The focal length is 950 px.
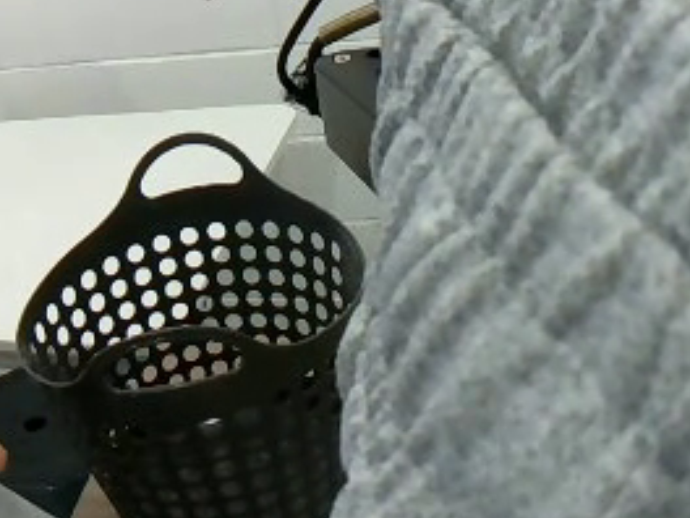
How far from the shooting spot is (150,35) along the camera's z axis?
1.716 meters

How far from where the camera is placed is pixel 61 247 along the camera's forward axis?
42.97 inches

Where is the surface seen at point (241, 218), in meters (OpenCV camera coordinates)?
(-0.085, -0.032, 0.769)

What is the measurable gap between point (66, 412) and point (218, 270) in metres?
0.227

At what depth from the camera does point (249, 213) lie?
0.763 metres

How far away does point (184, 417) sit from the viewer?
1.875 ft

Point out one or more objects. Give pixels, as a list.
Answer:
- basket (192, 357)
- bunched waistband (633, 346)

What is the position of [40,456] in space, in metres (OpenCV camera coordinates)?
(-0.398, 0.266, 1.186)

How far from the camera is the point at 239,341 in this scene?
2.397 ft

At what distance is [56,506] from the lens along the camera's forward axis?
1123 millimetres

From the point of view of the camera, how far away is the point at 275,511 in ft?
2.120

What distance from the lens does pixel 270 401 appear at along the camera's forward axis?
595 mm
